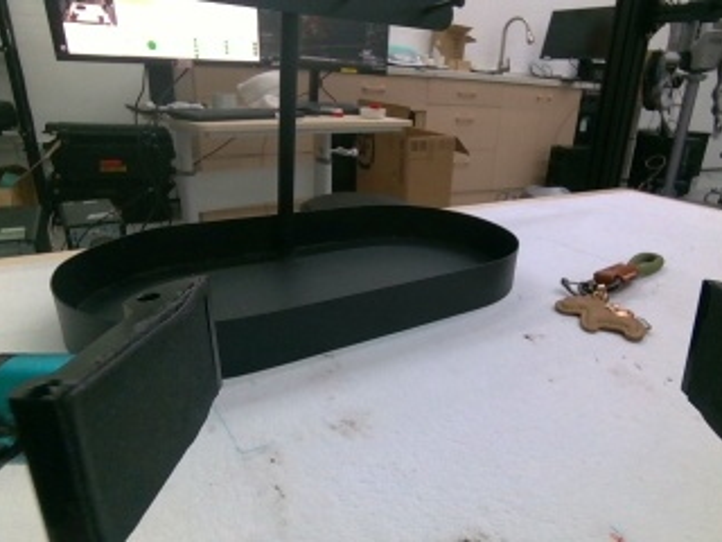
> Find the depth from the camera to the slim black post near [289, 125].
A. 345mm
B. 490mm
A. 345mm
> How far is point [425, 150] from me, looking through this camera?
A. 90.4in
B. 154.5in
A. 90.4in
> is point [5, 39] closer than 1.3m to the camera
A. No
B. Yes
A. No
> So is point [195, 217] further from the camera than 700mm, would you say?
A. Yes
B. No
A. Yes
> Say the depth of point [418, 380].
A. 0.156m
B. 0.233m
B. 0.233m
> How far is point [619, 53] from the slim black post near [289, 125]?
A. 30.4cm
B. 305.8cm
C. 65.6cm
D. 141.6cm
D. 141.6cm
